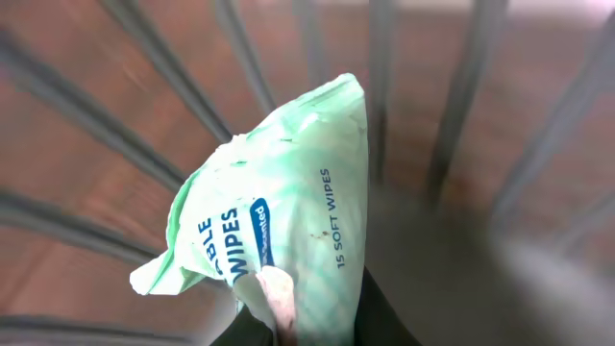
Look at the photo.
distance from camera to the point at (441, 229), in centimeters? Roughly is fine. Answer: 20 centimeters.
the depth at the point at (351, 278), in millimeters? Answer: 70 millimeters.
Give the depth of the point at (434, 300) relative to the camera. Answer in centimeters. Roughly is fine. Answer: 19 centimeters.
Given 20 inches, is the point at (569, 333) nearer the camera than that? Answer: Yes.
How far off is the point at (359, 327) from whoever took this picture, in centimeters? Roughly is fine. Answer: 6 centimeters.
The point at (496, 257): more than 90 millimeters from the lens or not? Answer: Yes.
